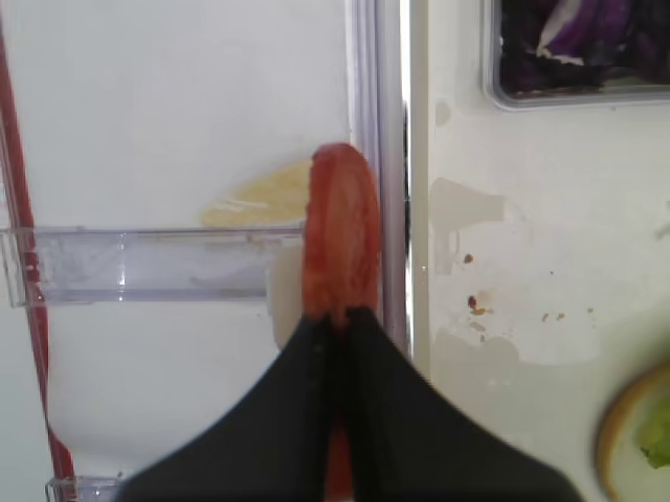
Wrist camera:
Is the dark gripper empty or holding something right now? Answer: Holding something
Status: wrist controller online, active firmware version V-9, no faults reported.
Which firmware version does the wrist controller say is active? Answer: The active firmware version is V-9.
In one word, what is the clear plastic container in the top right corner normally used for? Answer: Storage
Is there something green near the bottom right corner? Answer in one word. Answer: Yes
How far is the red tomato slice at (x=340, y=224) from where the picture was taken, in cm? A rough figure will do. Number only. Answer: 12
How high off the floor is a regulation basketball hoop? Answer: 10 feet (about 3.05 metres)
